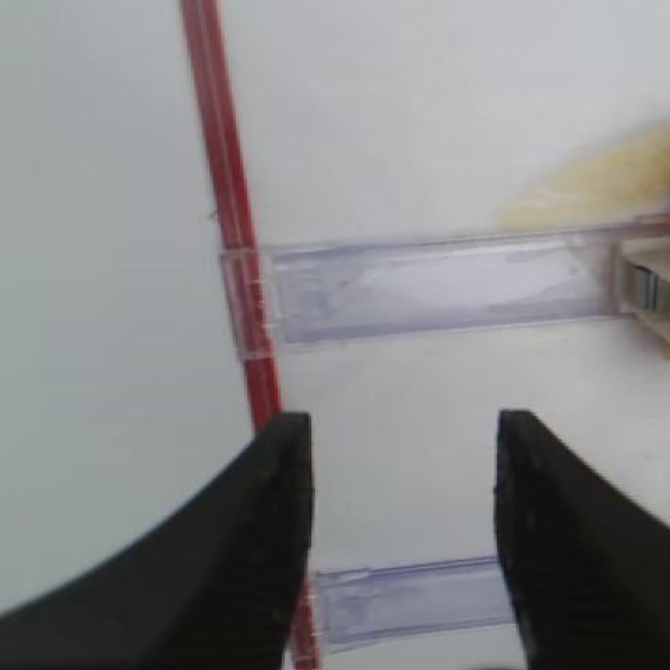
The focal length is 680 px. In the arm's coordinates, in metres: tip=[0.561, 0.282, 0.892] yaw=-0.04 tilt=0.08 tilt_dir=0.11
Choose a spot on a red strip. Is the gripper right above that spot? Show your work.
Red strip: at (254, 377)
Spot straight below the gripper: (371, 259)
Error right in the image ≈ -0.042 m
Error up in the image ≈ -0.044 m
Image right, in the arm's axes = (cos(yaw), sin(yaw)) = (cos(-0.04), sin(-0.04)) = (0.999, -0.040)
Image up, in the arm's axes = (-sin(yaw), cos(yaw)) = (0.040, 0.999)
Move = error right × image right + error up × image up = -0.042 × (0.999, -0.040) + (-0.044) × (0.040, 0.999) = (-0.044, -0.042) m
Goal = tip + move = (0.561, 0.282) + (-0.044, -0.042) = (0.517, 0.240) m
Length of the move = √((-0.044)² + (-0.042)²) = 0.061 m
Lined up (within 0.02 m)? 0.061 ≥ 0.02, so no
